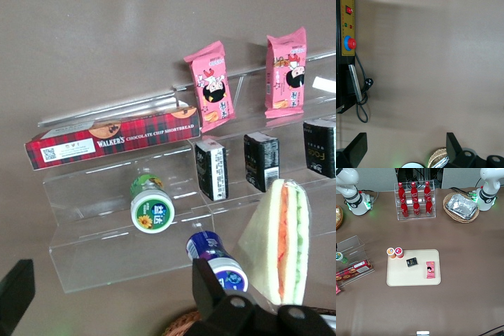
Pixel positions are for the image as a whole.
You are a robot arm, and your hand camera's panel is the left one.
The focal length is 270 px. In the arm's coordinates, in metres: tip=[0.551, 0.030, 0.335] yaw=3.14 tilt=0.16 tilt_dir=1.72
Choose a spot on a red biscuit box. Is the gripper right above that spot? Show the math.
Red biscuit box: at (115, 138)
Where the gripper would land: (123, 145)
Offset right in the picture ~ -0.009 m
Offset up in the picture ~ 0.031 m
Picture right, in the arm's axes = (cos(yaw), sin(yaw)) = (cos(3.14), sin(3.14)) = (-1.000, 0.002)
Picture up, in the arm's axes = (-sin(yaw), cos(yaw)) = (-0.002, -1.000)
Move = offset right * picture right + offset up * picture up = -0.009 * (-1.000, 0.002) + 0.031 * (-0.002, -1.000) = (0.009, -0.031) m
Goal = tip + move = (0.551, 0.030) + (0.009, -0.031) = (0.560, -0.001) m
Distance to move = sqrt(0.009**2 + (-0.031)**2) = 0.032 m
Lined up (within 0.02 m)? 0.032 >= 0.02, so no
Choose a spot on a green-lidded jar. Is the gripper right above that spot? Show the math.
Green-lidded jar: at (152, 208)
Where the gripper would land: (123, 145)
Offset right in the picture ~ 0.037 m
Offset up in the picture ~ -0.048 m
Picture right, in the arm's axes = (cos(yaw), sin(yaw)) = (cos(3.14), sin(3.14)) = (-1.000, 0.002)
Picture up, in the arm's axes = (-sin(yaw), cos(yaw)) = (-0.002, -1.000)
Move = offset right * picture right + offset up * picture up = 0.037 * (-1.000, 0.002) + (-0.048) * (-0.002, -1.000) = (-0.037, 0.048) m
Goal = tip + move = (0.551, 0.030) + (-0.037, 0.048) = (0.514, 0.078) m
Distance to move = sqrt((-0.037)**2 + 0.048**2) = 0.061 m
Lined up (within 0.02 m)? 0.061 >= 0.02, so no
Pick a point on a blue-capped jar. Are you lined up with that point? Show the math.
Blue-capped jar: at (216, 259)
Where the gripper would land: (123, 145)
Offset right in the picture ~ 0.106 m
Offset up in the picture ~ -0.094 m
Picture right, in the arm's axes = (cos(yaw), sin(yaw)) = (cos(3.14), sin(3.14)) = (-1.000, 0.002)
Picture up, in the arm's axes = (-sin(yaw), cos(yaw)) = (-0.002, -1.000)
Move = offset right * picture right + offset up * picture up = 0.106 * (-1.000, 0.002) + (-0.094) * (-0.002, -1.000) = (-0.106, 0.094) m
Goal = tip + move = (0.551, 0.030) + (-0.106, 0.094) = (0.445, 0.124) m
Distance to move = sqrt((-0.106)**2 + 0.094**2) = 0.142 m
Lined up (within 0.02 m)? 0.142 >= 0.02, so no
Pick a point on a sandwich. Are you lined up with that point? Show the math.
Sandwich: at (283, 241)
Where the gripper would land: (123, 145)
Offset right in the picture ~ 0.187 m
Offset up in the picture ~ -0.078 m
Picture right, in the arm's axes = (cos(yaw), sin(yaw)) = (cos(3.14), sin(3.14)) = (-1.000, 0.002)
Picture up, in the arm's axes = (-sin(yaw), cos(yaw)) = (-0.002, -1.000)
Move = offset right * picture right + offset up * picture up = 0.187 * (-1.000, 0.002) + (-0.078) * (-0.002, -1.000) = (-0.187, 0.078) m
Goal = tip + move = (0.551, 0.030) + (-0.187, 0.078) = (0.364, 0.108) m
Distance to move = sqrt((-0.187)**2 + 0.078**2) = 0.203 m
Lined up (within 0.02 m)? 0.203 >= 0.02, so no
